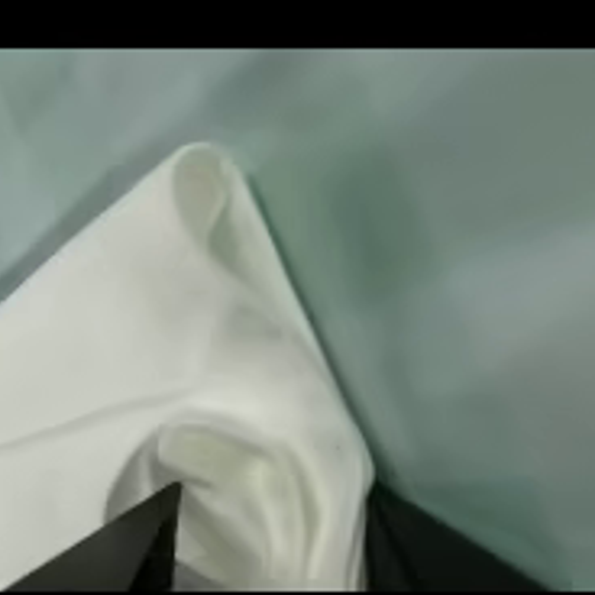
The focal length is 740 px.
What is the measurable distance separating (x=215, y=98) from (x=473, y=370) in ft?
0.276

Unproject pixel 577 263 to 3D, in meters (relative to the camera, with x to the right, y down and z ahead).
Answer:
(0.046, -0.005, 0.124)

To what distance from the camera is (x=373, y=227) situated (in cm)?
15.0

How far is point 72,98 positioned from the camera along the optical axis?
20.7cm

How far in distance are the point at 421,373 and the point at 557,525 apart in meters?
0.039

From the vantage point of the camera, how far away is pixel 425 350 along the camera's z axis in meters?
0.149

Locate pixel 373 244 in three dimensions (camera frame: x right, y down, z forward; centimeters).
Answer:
(1.5, -1.1, 15.1)

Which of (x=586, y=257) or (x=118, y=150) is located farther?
(x=118, y=150)

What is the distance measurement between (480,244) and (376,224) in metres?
0.023

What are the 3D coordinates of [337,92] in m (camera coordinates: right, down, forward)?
(0.008, -0.040, 0.149)

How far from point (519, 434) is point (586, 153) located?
52 mm

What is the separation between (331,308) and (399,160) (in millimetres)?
39

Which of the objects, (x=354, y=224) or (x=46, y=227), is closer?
(x=354, y=224)

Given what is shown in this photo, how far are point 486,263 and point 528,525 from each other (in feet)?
0.177

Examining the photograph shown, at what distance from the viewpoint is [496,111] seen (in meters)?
0.129

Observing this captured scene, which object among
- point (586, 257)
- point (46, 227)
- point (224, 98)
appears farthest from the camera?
point (46, 227)

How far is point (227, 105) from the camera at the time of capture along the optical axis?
170mm

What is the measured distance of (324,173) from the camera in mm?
157

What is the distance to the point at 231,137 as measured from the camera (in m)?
0.172

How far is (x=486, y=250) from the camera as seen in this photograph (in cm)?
13.4

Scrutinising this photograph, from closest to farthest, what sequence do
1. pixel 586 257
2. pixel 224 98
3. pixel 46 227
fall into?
pixel 586 257 < pixel 224 98 < pixel 46 227

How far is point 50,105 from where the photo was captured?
0.215 metres
